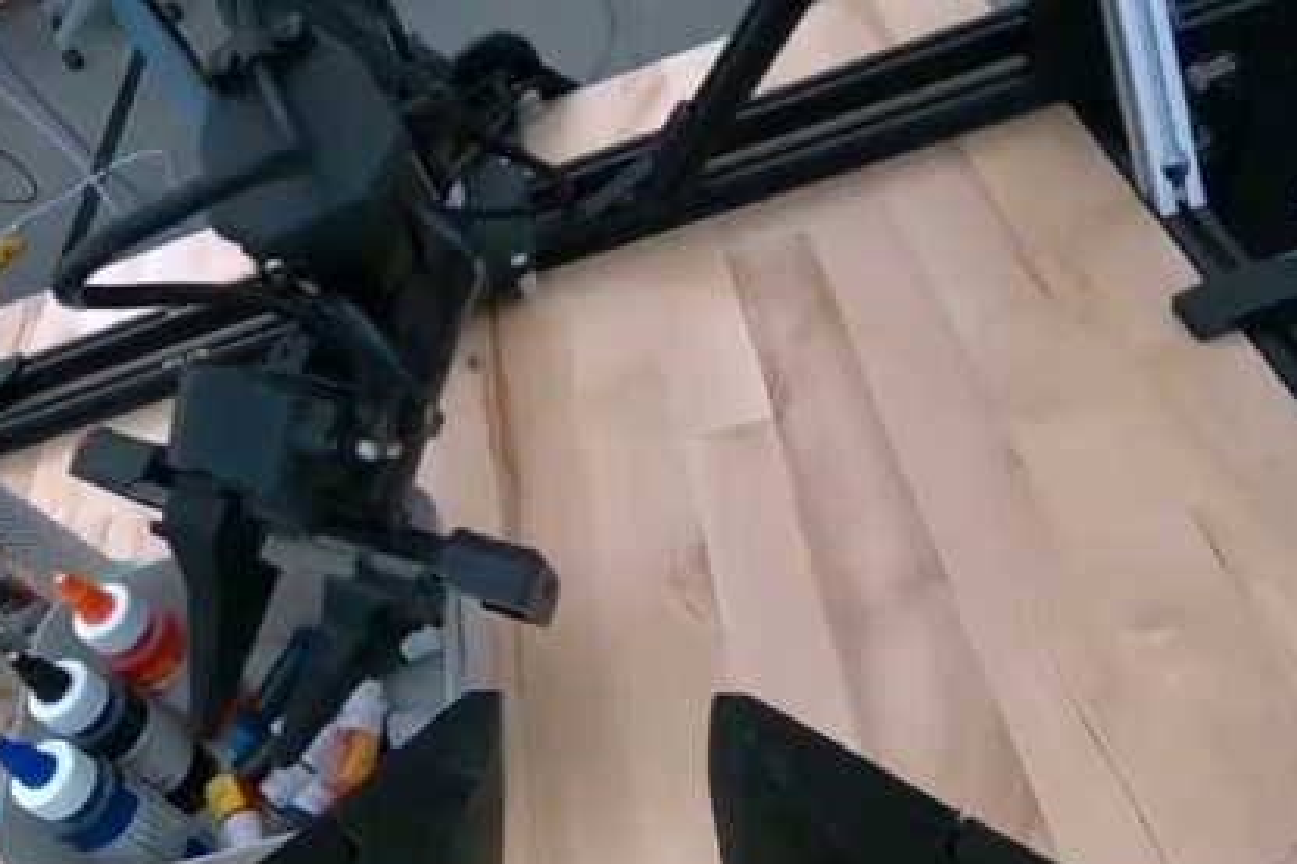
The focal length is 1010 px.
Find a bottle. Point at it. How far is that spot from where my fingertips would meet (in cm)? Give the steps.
Where the fingertips would meet: at (613, 747), depth ≈ 11.0 cm
Bottle: at (113, 821), depth ≈ 39.4 cm
Ahead = object depth − fingertip depth = 39.4 − 11.0 = 28.4 cm
Right of the fingertips ≈ -16.9 cm
Down from the fingertips ≈ 7.9 cm
Total distance = √(ahead² + right² + down²) = √(28.4² + (-16.9)² + 7.9²) = 34.0 cm
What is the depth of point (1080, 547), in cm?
39.7
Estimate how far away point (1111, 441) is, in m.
0.420
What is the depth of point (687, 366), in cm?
52.6
